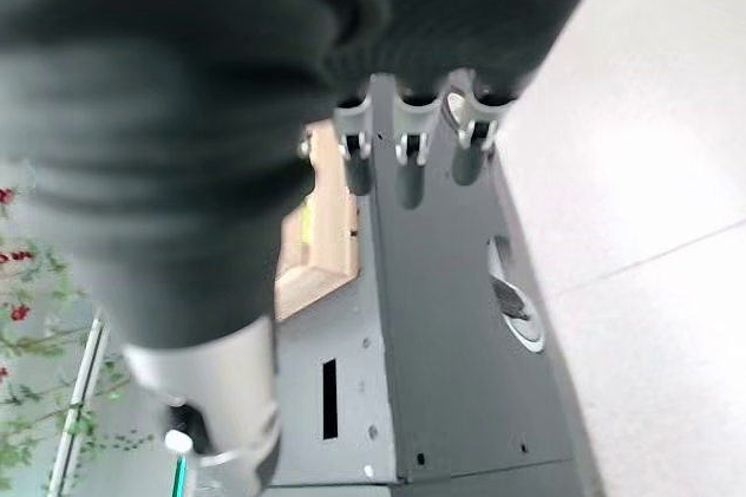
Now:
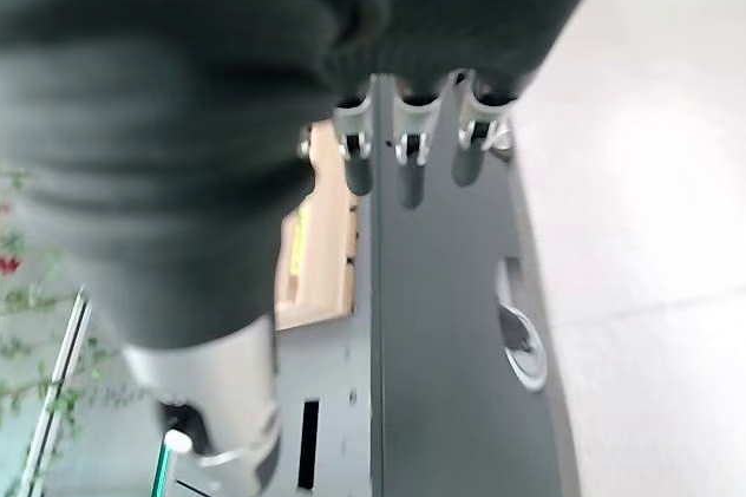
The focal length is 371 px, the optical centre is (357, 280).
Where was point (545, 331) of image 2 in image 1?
[539, 302]
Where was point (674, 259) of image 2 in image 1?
[644, 218]
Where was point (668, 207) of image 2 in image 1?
[633, 175]
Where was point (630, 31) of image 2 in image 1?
[581, 35]
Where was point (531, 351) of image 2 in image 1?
[528, 318]
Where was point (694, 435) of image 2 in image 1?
[686, 370]
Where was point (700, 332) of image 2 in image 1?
[676, 277]
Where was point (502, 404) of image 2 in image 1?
[504, 359]
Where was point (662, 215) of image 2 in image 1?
[629, 182]
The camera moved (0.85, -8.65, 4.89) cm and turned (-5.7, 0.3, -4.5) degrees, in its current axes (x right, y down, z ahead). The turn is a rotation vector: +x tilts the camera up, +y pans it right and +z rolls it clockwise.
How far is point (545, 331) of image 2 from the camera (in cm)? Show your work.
Match in image 1: (539, 302)
Lens distortion: small
Without the rotation = (539, 302) rotated by (5.7, -0.3, 4.5) degrees = (535, 279)
Disparity in y = 279 - 331 = -52 px
Pixels from centre = 279 - 280 = -1 px
Depth = (focal length * move down - pixels from centre * move ahead) / disparity = (371 * (-8.65) - (-1) * 4.89) / (-52) = (-3209.15 - (-4.89)) / (-52) = -3204.26 / (-52) = 61.6 cm
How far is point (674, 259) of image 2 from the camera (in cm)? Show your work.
Match in image 1: (644, 218)
Lens distortion: small
Without the rotation = (644, 218) rotated by (5.7, -0.3, 4.5) degrees = (652, 203)
Disparity in y = 203 - 259 = -56 px
Pixels from centre = 203 - 280 = -77 px
Depth = (focal length * move down - pixels from centre * move ahead) / disparity = (371 * (-8.65) - (-77) * 4.89) / (-56) = (-3209.15 - (-376.53)) / (-56) = -2832.62 / (-56) = 50.6 cm
